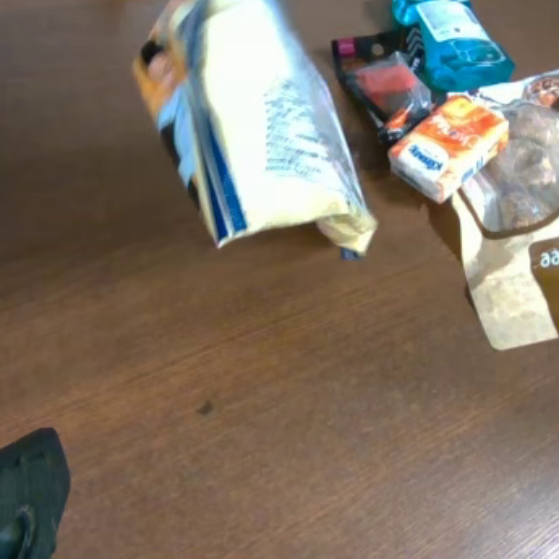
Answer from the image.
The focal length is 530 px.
In the left-right direction, the small orange packet is displaced from the claw by 9.4 cm to the right.
The approach depth from the fingertips to the small orange packet is about 30.8 cm.
